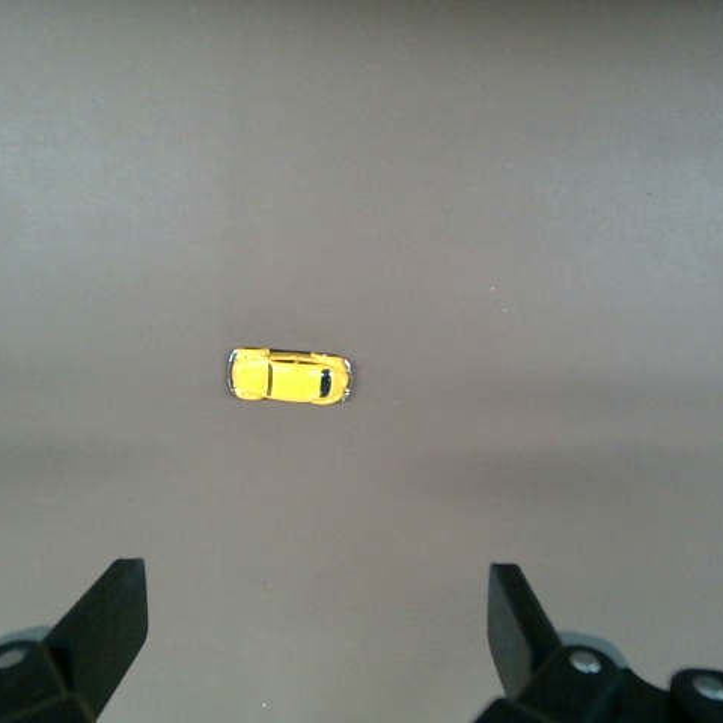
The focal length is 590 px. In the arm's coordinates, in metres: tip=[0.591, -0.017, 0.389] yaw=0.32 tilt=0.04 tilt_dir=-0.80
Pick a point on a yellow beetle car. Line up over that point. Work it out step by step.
Yellow beetle car: at (312, 377)
Spot straight below the gripper: (337, 368)
Gap right in the picture ≈ -0.022 m
Gap up in the picture ≈ -0.005 m
Picture right, in the arm's axes = (cos(yaw), sin(yaw)) = (cos(0.32), sin(0.32)) = (0.949, 0.315)
Picture up, in the arm's axes = (-sin(yaw), cos(yaw)) = (-0.315, 0.949)
Move = gap right * picture right + gap up * picture up = -0.022 * (0.949, 0.315) + (-0.005) * (-0.315, 0.949) = (-0.019, -0.012) m
Goal = tip + move = (0.591, -0.017) + (-0.019, -0.012) = (0.572, -0.029) m
Length of the move = sqrt((-0.019)^2 + (-0.012)^2) = 0.022 m
Lined up before moving (within 0.02 m)? 0.022 >= 0.02, so no
